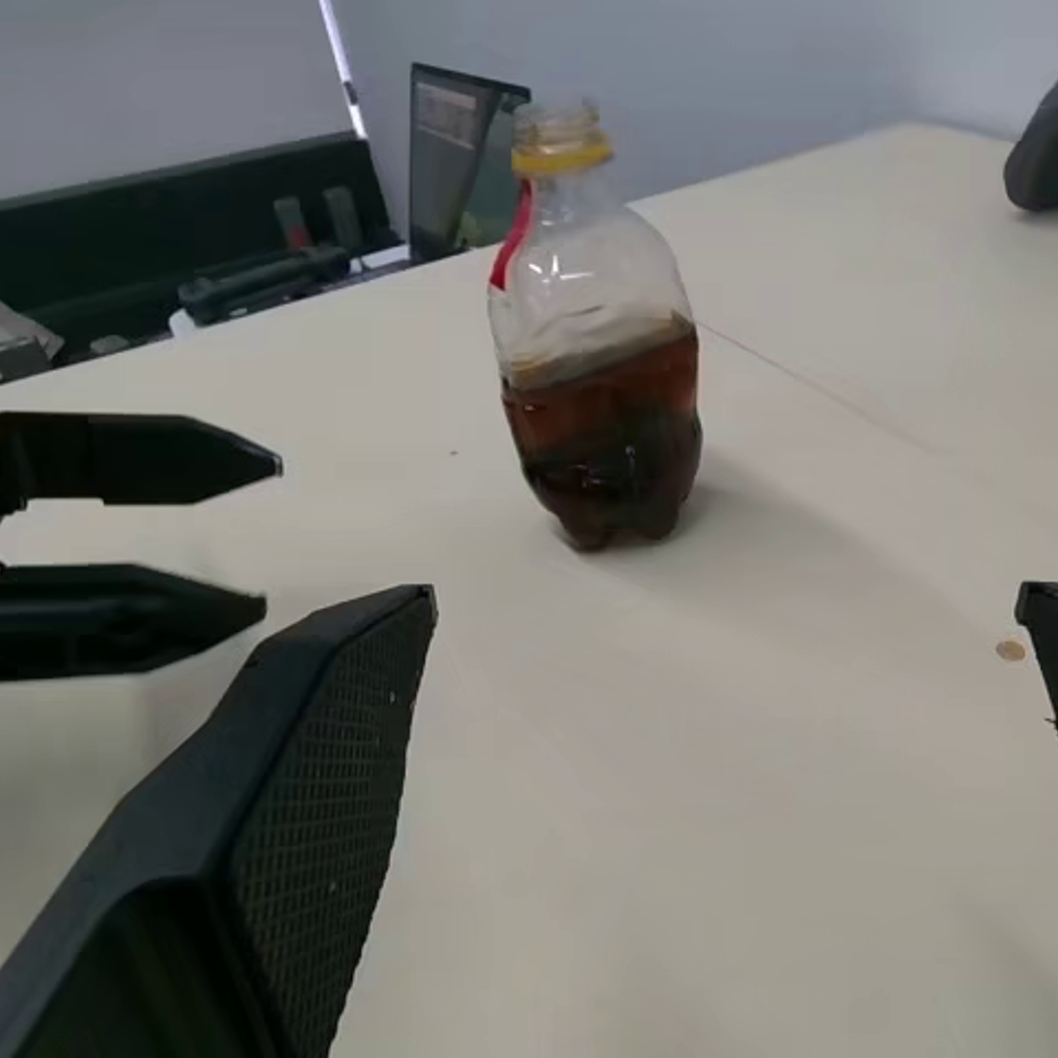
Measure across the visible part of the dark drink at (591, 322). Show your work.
Physical size: about 7.0 cm
Edge pixels: (491, 338), (692, 306)
Size in the image = sqrt((692 - 491)^2 + (338 - 306)^2) = 204 px
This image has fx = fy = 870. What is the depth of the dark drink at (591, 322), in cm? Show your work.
Depth = focal length * physical size / size in the image = 870 * 7.0 / 204 = 29.9 cm
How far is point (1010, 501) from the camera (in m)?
0.332
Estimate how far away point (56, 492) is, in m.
0.249
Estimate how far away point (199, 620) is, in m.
0.194
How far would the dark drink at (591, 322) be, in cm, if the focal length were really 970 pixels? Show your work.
Depth = focal length * physical size / size in the image = 970 * 7.0 / 204 = 33.3 cm
